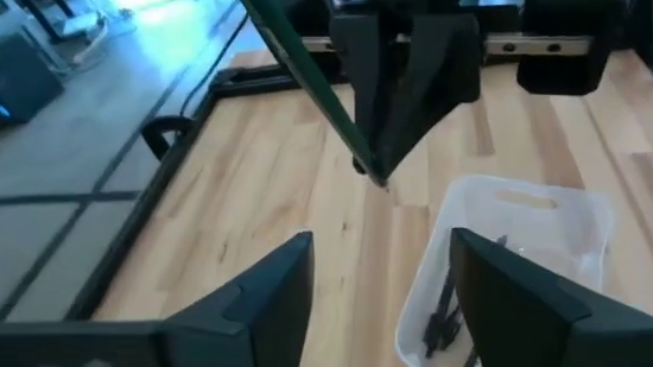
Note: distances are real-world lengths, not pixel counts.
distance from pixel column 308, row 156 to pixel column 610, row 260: 39.8 centimeters.
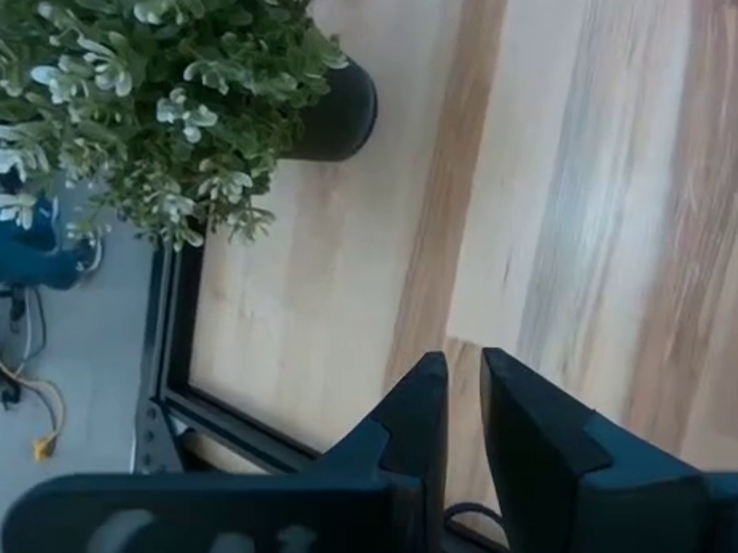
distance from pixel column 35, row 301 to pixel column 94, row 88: 279.4 centimeters.
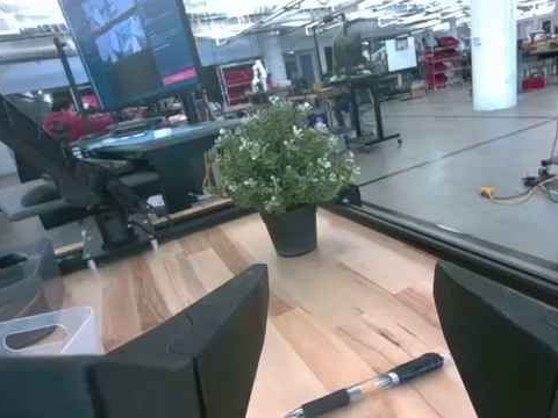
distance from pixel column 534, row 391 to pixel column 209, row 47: 517.9 centimeters.
